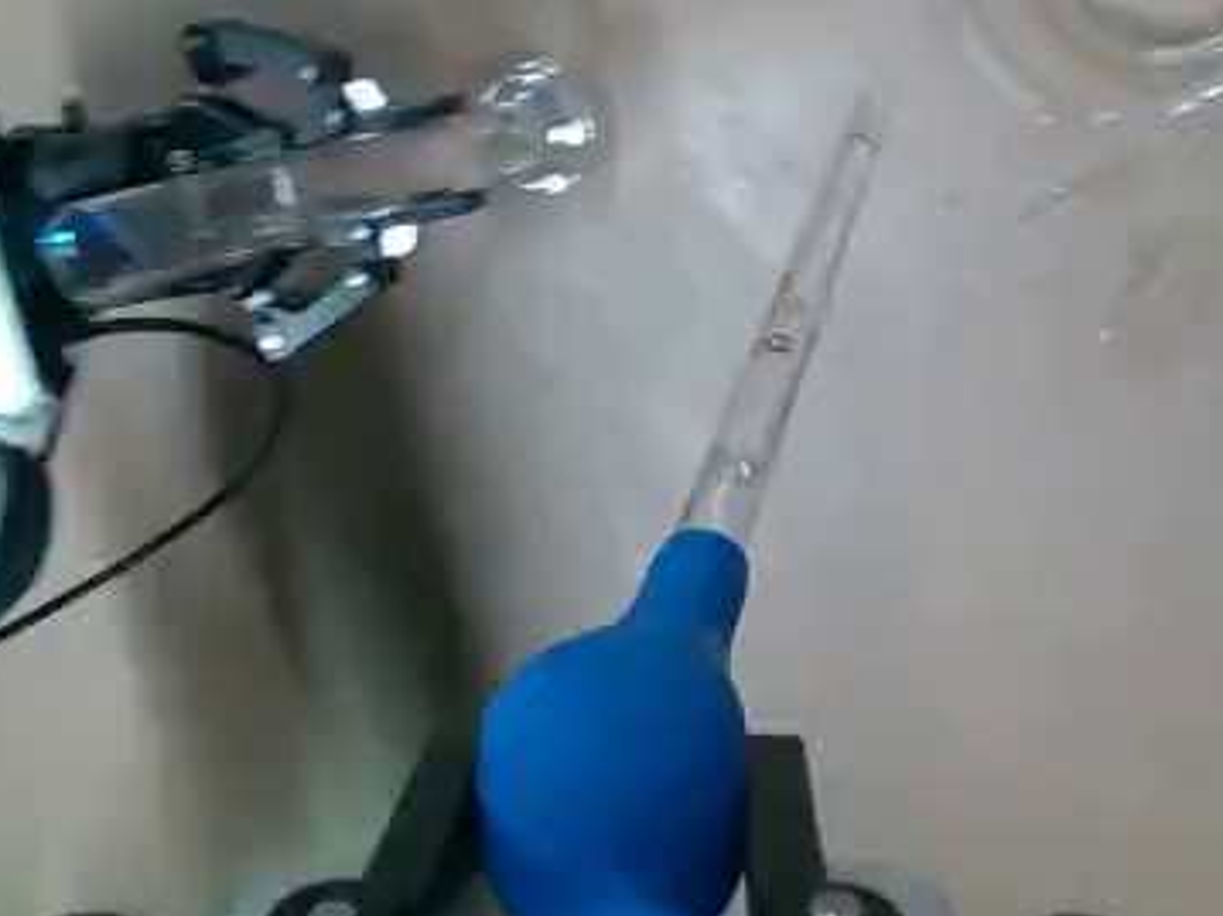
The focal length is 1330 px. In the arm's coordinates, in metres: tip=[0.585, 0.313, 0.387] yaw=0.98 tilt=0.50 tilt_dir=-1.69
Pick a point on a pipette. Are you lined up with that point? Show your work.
Pipette: at (626, 774)
Going straight down, the gripper lands at: (622, 794)
Offset right in the image ≈ 0.010 m
Offset up in the image ≈ 0.018 m
Image right, in the arm's axes = (cos(yaw), sin(yaw)) = (cos(0.98), sin(0.98)) = (0.557, 0.830)
Image up, in the arm's axes = (-sin(yaw), cos(yaw)) = (-0.830, 0.557)
Move = offset right × image right + offset up × image up = 0.010 × (0.557, 0.830) + 0.018 × (-0.830, 0.557) = (-0.009, 0.018) m
Goal = tip + move = (0.585, 0.313) + (-0.009, 0.018) = (0.576, 0.331) m
Distance to move = √((-0.009)² + 0.018²) = 0.02012 m
Lined up (within 0.02 m)? 0.02012 ≥ 0.02, so no
